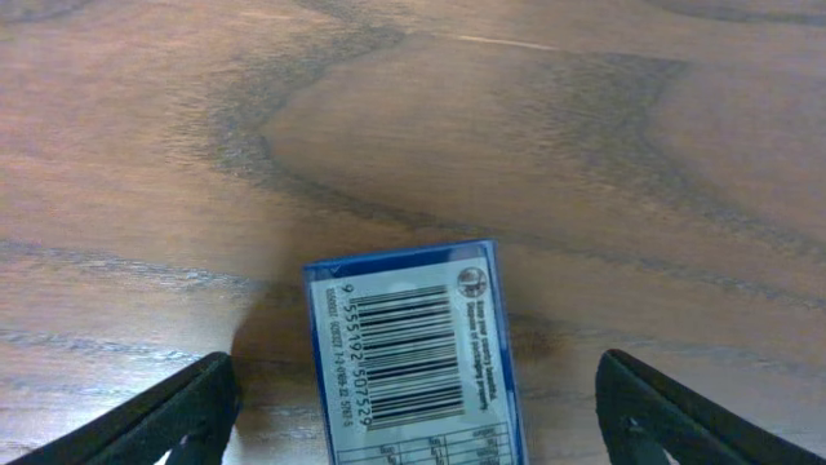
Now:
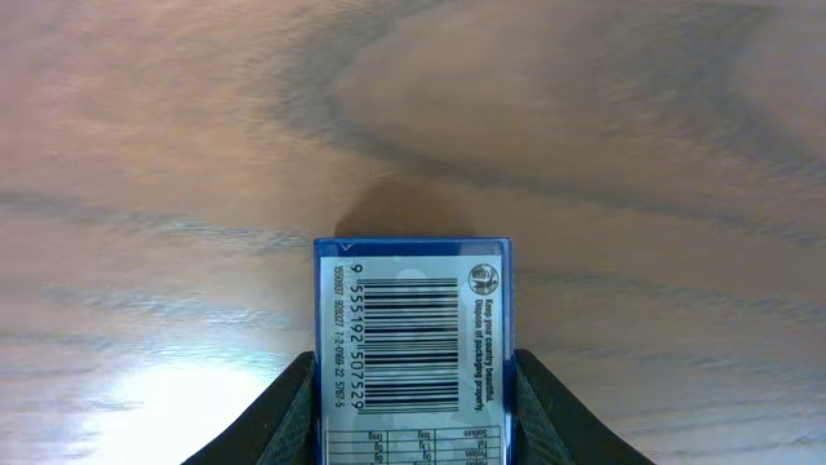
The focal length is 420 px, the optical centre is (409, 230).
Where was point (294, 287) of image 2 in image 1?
[223, 325]
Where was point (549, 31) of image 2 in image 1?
[479, 79]
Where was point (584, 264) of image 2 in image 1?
[513, 304]
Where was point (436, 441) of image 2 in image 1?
moved
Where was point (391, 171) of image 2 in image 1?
[323, 210]
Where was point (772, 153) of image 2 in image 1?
[693, 199]
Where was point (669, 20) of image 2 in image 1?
[594, 71]
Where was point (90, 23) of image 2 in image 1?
[27, 61]
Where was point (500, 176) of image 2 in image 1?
[430, 217]
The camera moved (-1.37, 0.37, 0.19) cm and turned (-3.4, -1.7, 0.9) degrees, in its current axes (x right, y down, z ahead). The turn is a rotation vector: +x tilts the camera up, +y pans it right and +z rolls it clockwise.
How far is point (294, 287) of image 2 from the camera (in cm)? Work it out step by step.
Match in image 1: (223, 325)
Lens distortion: small
Without the rotation = (223, 325) rotated by (3.4, 1.7, -0.9) degrees = (241, 301)
Shift in x = 241 - 294 = -53 px
Pixels from centre = 241 - 409 = -168 px
Depth = (focal length · move right - pixels from centre · move ahead) / shift = (420 · (-1.37) - (-168) · 0.19) / (-53) = (-575.4 - (-31.92)) / (-53) = -543.48 / (-53) = 10.3 cm
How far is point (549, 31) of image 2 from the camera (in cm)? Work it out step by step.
Match in image 1: (479, 79)
Lens distortion: small
Without the rotation = (479, 79) rotated by (3.4, 1.7, -0.9) degrees = (491, 48)
Shift in x = 491 - 549 = -58 px
Pixels from centre = 491 - 409 = 82 px
Depth = (focal length · move right - pixels from centre · move ahead) / shift = (420 · (-1.37) - 82 · 0.19) / (-58) = (-575.4 - 15.58) / (-58) = -590.98 / (-58) = 10.2 cm
